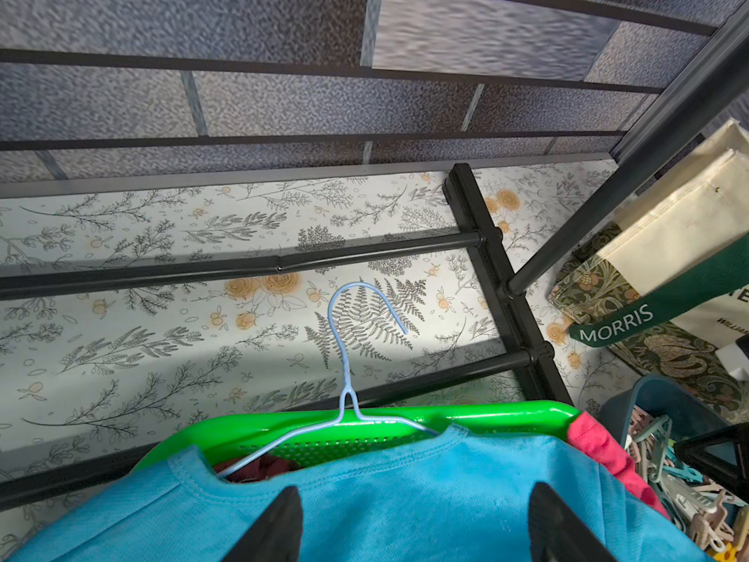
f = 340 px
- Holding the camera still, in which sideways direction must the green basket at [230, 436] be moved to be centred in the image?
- Right
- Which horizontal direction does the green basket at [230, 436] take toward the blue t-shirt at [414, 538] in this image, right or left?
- Right
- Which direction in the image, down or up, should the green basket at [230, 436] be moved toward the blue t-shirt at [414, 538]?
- Down
